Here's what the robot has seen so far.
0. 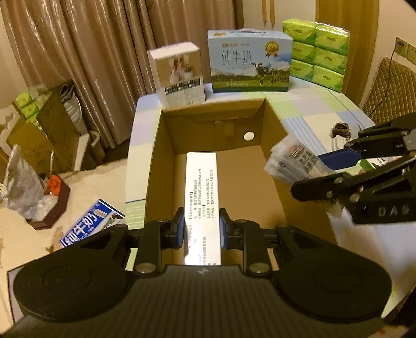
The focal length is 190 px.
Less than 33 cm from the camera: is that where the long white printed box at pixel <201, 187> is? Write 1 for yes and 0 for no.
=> 1
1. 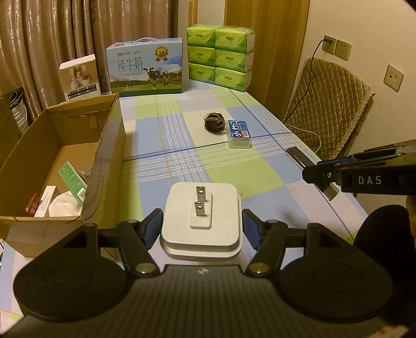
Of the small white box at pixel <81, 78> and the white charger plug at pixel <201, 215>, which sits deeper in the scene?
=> Of the small white box at pixel <81, 78> and the white charger plug at pixel <201, 215>, the one farther from the camera is the small white box.
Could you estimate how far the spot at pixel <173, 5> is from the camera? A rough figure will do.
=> The spot at pixel <173, 5> sits 112 cm from the camera.
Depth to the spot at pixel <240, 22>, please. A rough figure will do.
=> The spot at pixel <240, 22> lies at roughly 67 cm from the camera.
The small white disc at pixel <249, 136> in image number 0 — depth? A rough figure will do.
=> The small white disc at pixel <249, 136> in image number 0 has a depth from the camera of 43 cm.
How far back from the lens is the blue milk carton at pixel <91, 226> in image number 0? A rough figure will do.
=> The camera's distance to the blue milk carton at pixel <91, 226> in image number 0 comes out to 54 cm.
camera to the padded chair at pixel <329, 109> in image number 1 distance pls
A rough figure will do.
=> The padded chair at pixel <329, 109> in image number 1 sits 76 cm from the camera.
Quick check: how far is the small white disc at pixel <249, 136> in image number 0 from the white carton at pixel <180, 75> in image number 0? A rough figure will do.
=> The straight-line distance between the small white disc at pixel <249, 136> in image number 0 and the white carton at pixel <180, 75> in image number 0 is 27 cm.
